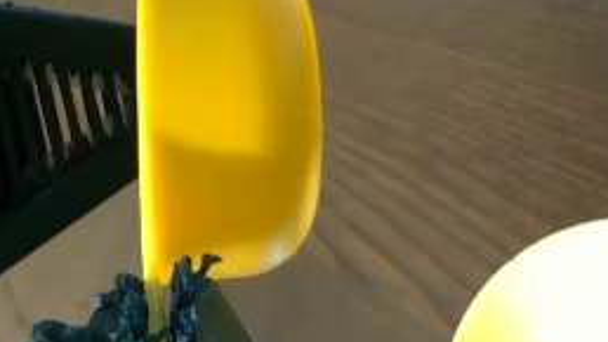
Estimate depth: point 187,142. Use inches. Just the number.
4.1
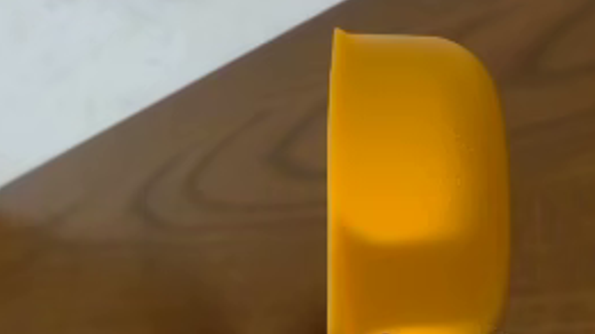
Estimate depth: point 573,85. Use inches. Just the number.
13.8
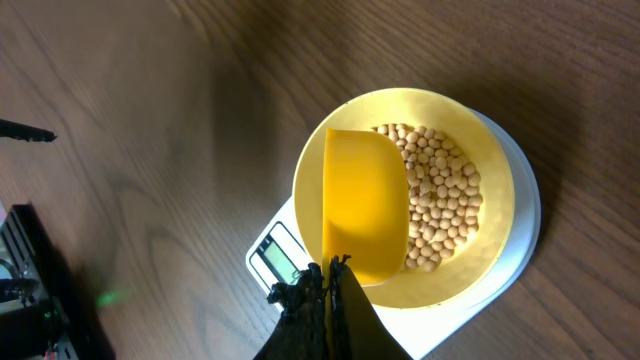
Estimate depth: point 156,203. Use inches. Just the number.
14.8
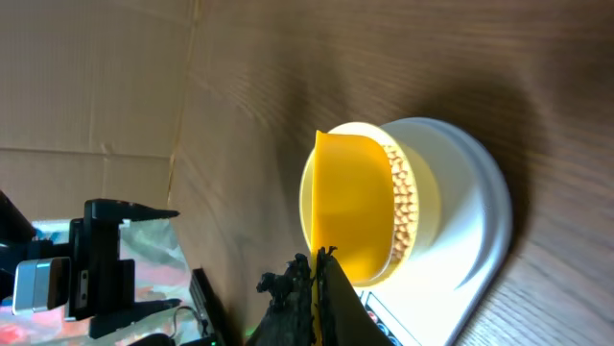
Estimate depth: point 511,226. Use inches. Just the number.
8.4
